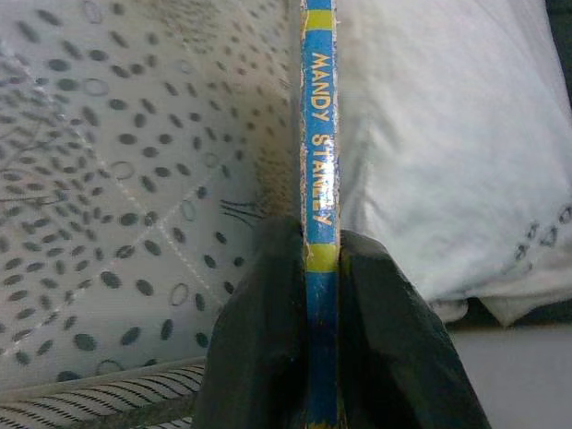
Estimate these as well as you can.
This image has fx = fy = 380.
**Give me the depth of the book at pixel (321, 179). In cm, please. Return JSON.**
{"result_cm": 8.3}

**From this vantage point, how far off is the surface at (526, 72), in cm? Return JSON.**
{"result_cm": 24.4}

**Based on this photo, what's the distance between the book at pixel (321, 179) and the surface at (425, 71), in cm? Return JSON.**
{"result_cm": 19.0}

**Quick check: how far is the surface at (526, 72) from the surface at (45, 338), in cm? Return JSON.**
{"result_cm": 29.4}

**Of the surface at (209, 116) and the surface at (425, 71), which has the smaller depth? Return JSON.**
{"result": "surface at (209, 116)"}

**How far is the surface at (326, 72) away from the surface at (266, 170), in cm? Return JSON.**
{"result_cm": 13.4}

